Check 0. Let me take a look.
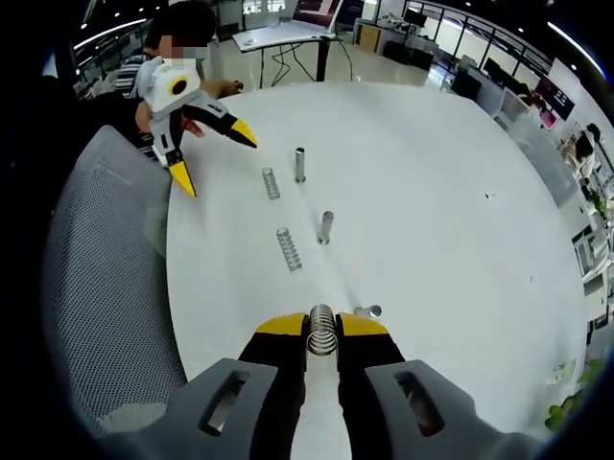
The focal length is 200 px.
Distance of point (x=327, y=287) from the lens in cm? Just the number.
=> 22.4
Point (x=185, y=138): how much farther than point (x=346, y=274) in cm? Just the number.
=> 12.2
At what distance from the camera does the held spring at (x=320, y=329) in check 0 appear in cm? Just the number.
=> 10.9
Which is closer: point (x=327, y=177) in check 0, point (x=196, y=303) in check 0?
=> point (x=196, y=303) in check 0
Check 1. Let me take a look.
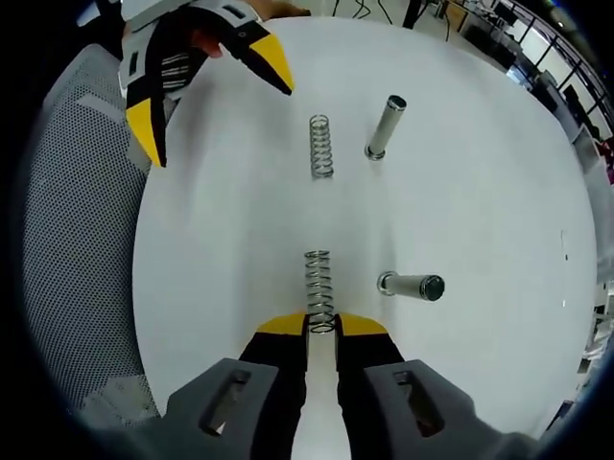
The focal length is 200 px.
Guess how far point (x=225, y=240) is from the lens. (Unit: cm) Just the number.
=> 13.4
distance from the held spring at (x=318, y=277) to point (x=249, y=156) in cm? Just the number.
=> 10.7
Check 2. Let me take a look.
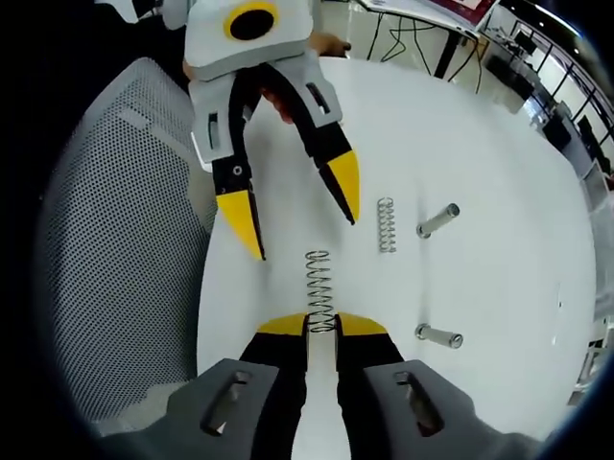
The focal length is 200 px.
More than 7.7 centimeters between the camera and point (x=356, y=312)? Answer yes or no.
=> yes
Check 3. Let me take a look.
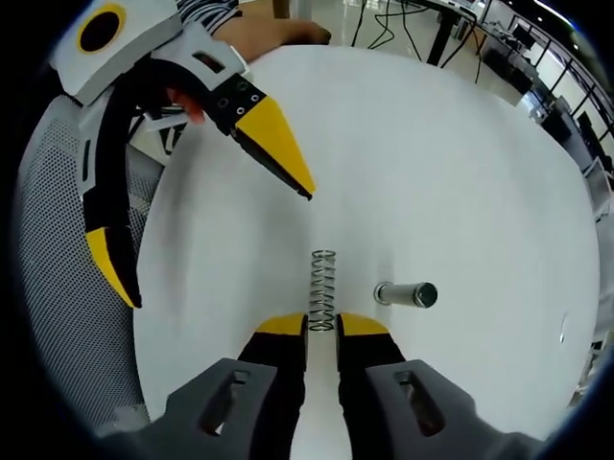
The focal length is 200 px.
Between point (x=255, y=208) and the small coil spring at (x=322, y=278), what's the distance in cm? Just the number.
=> 7.2
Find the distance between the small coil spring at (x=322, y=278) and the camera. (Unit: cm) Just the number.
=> 12.9
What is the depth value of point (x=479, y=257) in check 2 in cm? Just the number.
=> 17.6
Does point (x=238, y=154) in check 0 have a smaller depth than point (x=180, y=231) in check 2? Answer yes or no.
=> no
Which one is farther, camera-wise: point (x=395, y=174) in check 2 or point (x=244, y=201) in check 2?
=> point (x=395, y=174) in check 2
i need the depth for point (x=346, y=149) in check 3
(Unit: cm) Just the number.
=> 16.7
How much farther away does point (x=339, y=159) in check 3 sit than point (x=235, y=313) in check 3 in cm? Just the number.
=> 3.8
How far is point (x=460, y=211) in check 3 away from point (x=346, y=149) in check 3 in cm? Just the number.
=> 11.6
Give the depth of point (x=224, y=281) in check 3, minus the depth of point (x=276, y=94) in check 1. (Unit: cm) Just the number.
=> -3.7
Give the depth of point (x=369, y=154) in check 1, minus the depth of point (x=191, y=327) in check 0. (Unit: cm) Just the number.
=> -3.9
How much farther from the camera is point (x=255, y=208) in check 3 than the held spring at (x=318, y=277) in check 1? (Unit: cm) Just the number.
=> 2.3
